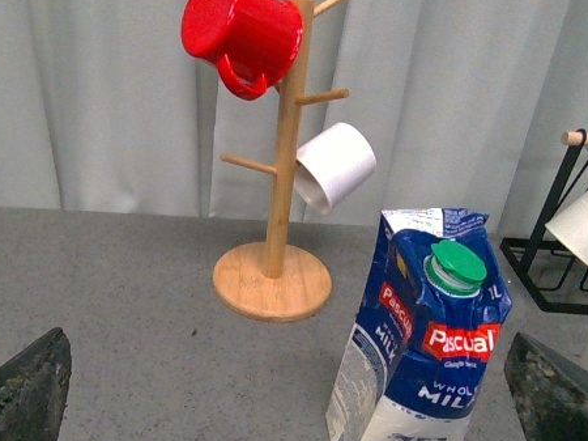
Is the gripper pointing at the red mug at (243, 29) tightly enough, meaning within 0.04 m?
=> Yep.
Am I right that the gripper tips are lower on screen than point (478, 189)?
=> Yep.
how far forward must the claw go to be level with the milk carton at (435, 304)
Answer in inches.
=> Approximately 5.7 in.
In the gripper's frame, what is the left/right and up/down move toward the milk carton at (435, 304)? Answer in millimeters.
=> It's 95 mm to the right and 93 mm down.
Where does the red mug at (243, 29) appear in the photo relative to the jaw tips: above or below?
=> The red mug at (243, 29) appears above the jaw tips in the photo.
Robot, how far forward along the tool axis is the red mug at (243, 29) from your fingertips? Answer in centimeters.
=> Around 32.8 cm to go.
